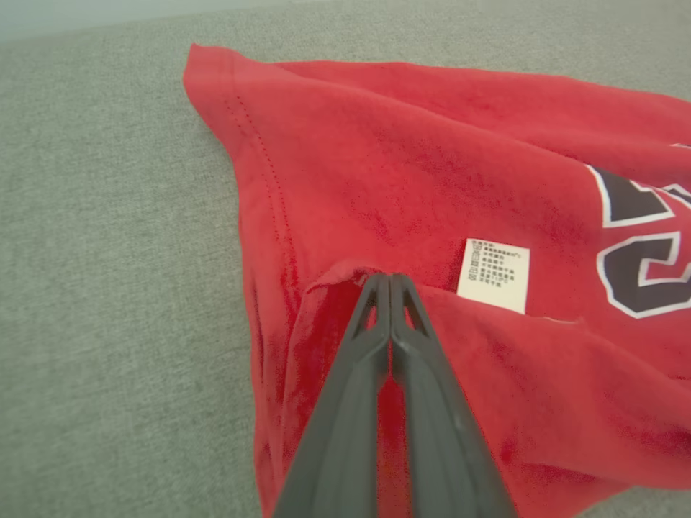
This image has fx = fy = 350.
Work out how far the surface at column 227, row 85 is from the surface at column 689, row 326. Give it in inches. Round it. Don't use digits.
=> nine inches
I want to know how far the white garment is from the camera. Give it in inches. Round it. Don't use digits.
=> not found
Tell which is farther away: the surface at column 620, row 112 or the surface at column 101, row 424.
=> the surface at column 620, row 112
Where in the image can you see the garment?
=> column 419, row 180
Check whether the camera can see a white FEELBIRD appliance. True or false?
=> false
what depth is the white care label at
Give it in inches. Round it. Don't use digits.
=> five inches
